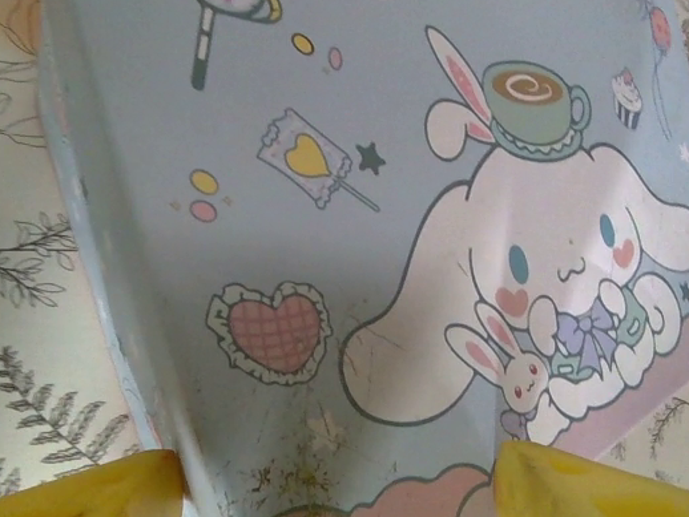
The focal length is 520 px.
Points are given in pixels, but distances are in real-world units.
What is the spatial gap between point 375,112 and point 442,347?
0.05 meters

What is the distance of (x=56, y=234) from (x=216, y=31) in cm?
7.0

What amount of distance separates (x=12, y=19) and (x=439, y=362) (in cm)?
13.6

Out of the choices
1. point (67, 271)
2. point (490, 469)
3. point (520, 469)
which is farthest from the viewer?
point (67, 271)

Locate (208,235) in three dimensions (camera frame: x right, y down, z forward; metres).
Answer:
(-0.023, -0.004, 0.087)

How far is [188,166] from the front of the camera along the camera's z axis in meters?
0.09

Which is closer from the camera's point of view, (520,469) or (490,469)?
(520,469)

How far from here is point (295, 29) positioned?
0.327 ft

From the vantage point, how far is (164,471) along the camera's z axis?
0.278 feet

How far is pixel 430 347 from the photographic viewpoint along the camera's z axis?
0.341 ft

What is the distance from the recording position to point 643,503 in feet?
0.23

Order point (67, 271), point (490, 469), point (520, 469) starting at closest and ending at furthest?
point (520, 469)
point (490, 469)
point (67, 271)

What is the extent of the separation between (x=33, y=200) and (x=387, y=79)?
9.1cm

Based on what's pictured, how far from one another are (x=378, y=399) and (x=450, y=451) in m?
0.02

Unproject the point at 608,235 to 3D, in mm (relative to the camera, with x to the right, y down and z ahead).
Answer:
(68, -6, 135)

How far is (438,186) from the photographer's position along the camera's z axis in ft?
0.36

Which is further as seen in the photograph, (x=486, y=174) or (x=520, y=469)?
(x=486, y=174)

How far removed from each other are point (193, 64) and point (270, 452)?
0.224ft

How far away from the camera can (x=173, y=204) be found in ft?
0.28

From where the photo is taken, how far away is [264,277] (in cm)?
9.0

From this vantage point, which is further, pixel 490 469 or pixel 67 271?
pixel 67 271

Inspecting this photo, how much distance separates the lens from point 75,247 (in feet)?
0.43

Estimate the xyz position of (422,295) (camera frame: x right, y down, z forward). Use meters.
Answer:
(0.016, 0.008, 0.105)
